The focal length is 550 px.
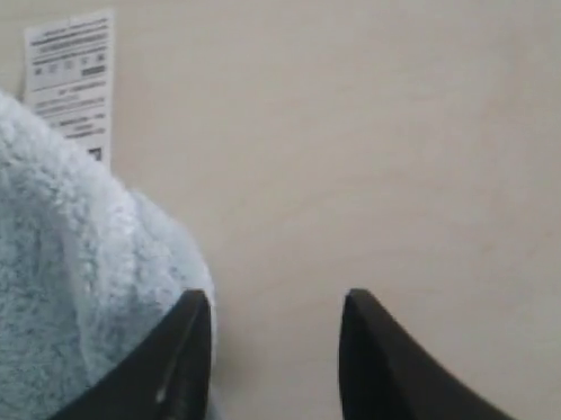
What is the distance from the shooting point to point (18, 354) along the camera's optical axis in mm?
149

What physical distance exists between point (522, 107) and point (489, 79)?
1.0cm

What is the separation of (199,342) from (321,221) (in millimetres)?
54

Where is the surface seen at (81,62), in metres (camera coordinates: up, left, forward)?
(0.041, 0.056, 0.155)

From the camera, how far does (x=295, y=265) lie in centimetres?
14.5

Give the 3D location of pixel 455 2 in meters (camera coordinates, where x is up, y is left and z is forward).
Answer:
(0.052, -0.044, 0.139)

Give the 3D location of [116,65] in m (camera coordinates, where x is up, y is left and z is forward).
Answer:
(0.040, 0.046, 0.154)

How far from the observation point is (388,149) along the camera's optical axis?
142 mm

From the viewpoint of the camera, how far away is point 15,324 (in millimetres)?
148

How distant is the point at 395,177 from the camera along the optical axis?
0.141 metres

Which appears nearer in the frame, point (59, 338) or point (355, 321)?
point (355, 321)

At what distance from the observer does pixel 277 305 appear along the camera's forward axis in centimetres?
14.6

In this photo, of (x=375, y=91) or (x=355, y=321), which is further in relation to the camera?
(x=375, y=91)

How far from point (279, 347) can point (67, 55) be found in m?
0.100

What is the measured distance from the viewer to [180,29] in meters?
0.151

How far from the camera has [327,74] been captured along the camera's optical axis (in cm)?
14.4

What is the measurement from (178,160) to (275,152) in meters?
0.027

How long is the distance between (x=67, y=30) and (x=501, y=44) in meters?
0.117

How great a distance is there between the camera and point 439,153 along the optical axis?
0.139 m

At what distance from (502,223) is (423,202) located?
0.020m

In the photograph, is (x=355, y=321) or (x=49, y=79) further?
(x=49, y=79)
